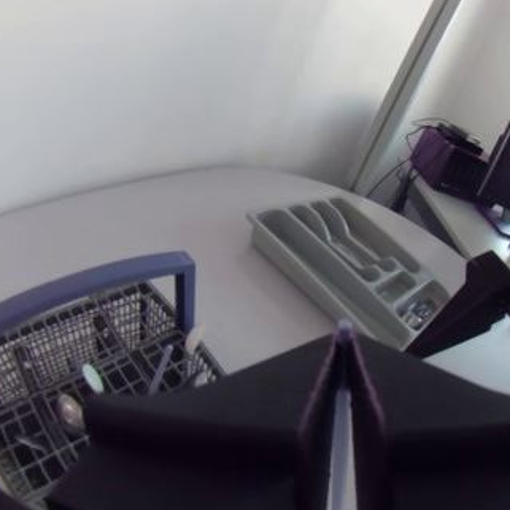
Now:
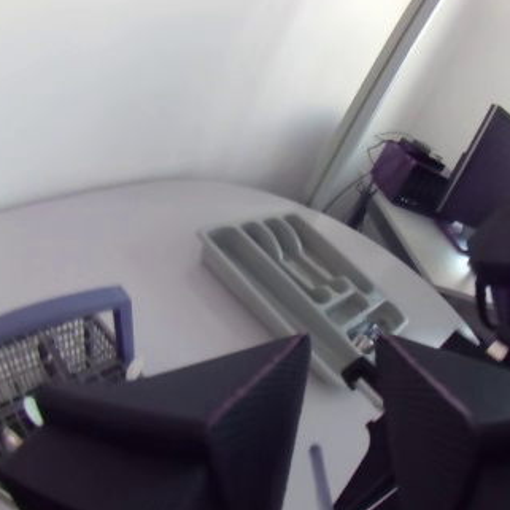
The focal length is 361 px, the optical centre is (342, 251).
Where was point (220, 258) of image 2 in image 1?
[270, 239]
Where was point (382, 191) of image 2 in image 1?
[422, 177]
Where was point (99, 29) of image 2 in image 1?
[140, 24]
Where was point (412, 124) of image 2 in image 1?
[448, 110]
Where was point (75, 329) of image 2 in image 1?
[132, 303]
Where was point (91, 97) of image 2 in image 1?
[135, 90]
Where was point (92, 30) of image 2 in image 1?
[133, 25]
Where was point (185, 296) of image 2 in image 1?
[237, 276]
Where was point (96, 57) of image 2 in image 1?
[138, 51]
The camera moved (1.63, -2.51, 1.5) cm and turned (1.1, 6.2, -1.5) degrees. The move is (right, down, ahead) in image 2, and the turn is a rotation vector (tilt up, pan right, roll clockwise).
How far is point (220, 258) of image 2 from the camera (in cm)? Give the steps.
Match in image 1: (270, 239)
Lens distortion: too large to triangulate
Depth ≈ 57.1 cm
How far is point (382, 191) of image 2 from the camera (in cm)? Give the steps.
Match in image 1: (422, 177)
Lens distortion: small
With the camera's turn undone = (422, 177) rotated by (-1.1, -6.2, 1.5) degrees = (383, 187)
Parallax in y = 187 − 191 = -4 px, too small to triangulate
Depth ≈ 145.0 cm
